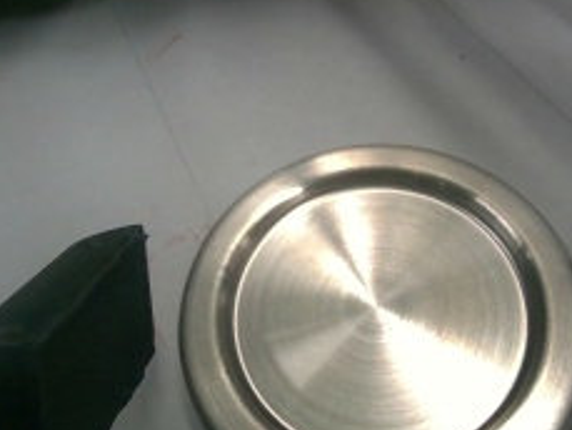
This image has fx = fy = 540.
Question: Tell me how far into the scene the spot at pixel (318, 408) sits, measured from the camera. Report lengths in inches.
Answer: 3.5

Question: Please report the distance between the lens and the round brushed-steel lid seen at (383, 328). Report lengths in inches.
Answer: 3.7

Question: Tell me the distance between the camera and the spot at pixel (400, 306). Report lengths in inches.
Answer: 3.7

Question: dist the round brushed-steel lid seen at (383, 328) to the spot at pixel (318, 408) (inches)?
Answer: 0.7

Question: what is distance of the spot at pixel (271, 43) to the camera
Report lengths in inches.
Answer: 6.6

Question: Say the depth of the spot at pixel (533, 131). Report lengths in inches.
Answer: 5.3

Question: Let me know the depth of the spot at pixel (305, 228). Report lengths in inches.
Answer: 4.2

